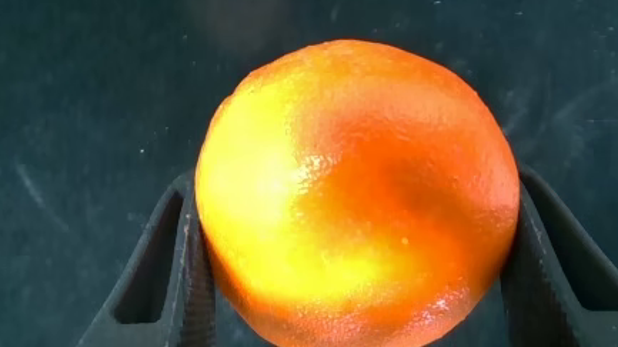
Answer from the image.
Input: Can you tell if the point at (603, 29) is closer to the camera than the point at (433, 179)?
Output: No
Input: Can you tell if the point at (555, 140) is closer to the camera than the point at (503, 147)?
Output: No
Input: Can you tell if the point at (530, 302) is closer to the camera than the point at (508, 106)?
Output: Yes
